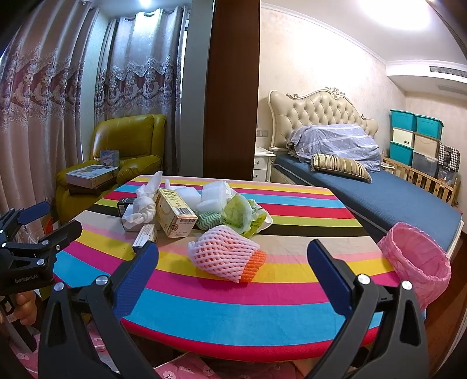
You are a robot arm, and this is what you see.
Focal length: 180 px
How wide is the beige carton located at (174, 213), so I know how far to open the claw? Answer in a sentence.
=> A grasp on the beige carton located at (174, 213) requires a jaw opening of about 69mm.
Which is the more distant of the bed located at (379, 195) and the beige carton located at (174, 213)? Answer in a sentence.
=> Given the bed located at (379, 195) and the beige carton located at (174, 213), the farther one from the lens is the bed.
Find the real distance, not the image one, between the striped table located at (263, 318) and the green wrapper located at (241, 216). Answer in a sentence.
=> In the real scene, the striped table located at (263, 318) and the green wrapper located at (241, 216) are separated by 195mm, point to point.
I'm trying to tell which is farther from the camera, the striped table located at (263, 318) or the green wrapper located at (241, 216). Answer in a sentence.
=> For the striped table located at (263, 318) versus the green wrapper located at (241, 216), the deeper object is the green wrapper.
